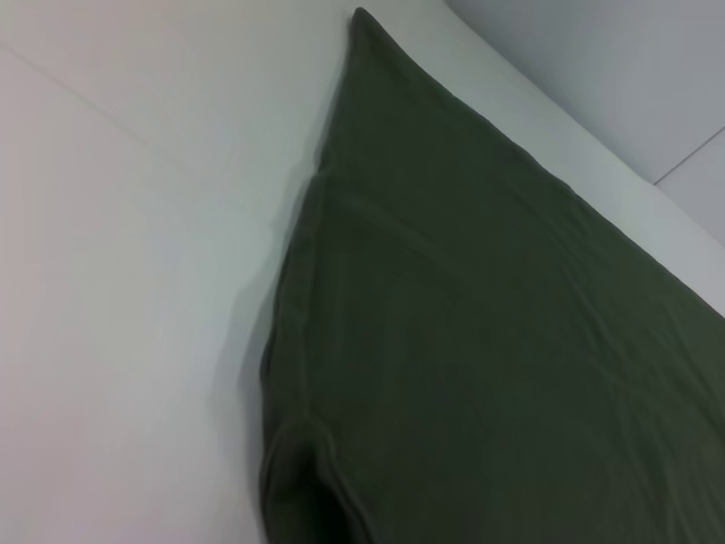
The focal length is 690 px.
Tell me which of pixel (722, 87) and pixel (74, 351) sits nearer to the lens.
Answer: pixel (74, 351)
Pixel (594, 108): more than 510 millimetres from the lens or not?
Answer: yes
Guess how far pixel (212, 24) is from the lens. No need to be exact.
Answer: 379 millimetres
What is the true 3D distance from pixel (74, 351) to pixel (30, 248)? No need to be exact.
Answer: 37 millimetres
Need depth of pixel (30, 248) from the camera. No need to be exact.
Answer: 208 millimetres
depth of pixel (539, 357)
No need to be exact.
Answer: 374 millimetres
